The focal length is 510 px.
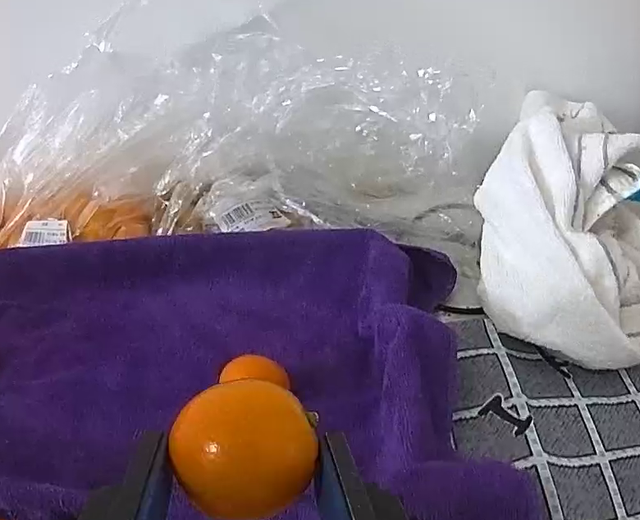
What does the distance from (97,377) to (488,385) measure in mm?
226

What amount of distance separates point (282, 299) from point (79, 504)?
188 mm

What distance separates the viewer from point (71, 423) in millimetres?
245

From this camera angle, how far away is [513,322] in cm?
27.7

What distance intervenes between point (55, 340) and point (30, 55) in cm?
28.9

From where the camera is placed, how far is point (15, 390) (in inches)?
10.38

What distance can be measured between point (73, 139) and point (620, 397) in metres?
0.461

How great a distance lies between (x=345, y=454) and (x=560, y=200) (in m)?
0.240

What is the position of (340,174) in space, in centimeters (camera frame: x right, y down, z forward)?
(1.7, -7.0, 40.9)

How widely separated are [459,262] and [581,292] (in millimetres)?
121

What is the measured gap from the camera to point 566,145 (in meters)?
0.308

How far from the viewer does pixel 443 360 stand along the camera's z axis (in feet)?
0.795

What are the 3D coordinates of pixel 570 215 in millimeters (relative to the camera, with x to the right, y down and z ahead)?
(148, -29, 272)

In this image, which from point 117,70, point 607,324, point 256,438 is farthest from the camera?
point 117,70

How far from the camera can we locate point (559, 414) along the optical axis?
0.795 feet

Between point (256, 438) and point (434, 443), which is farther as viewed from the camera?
point (434, 443)

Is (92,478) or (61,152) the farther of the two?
(61,152)

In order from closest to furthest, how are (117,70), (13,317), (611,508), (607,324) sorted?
(611,508), (607,324), (13,317), (117,70)

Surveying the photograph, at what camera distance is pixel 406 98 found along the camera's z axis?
1.150 ft

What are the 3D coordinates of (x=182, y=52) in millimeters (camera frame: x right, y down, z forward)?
(-113, -184, 404)

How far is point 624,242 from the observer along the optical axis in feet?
0.991

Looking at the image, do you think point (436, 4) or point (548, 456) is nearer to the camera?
point (548, 456)

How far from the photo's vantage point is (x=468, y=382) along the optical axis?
26.4 cm
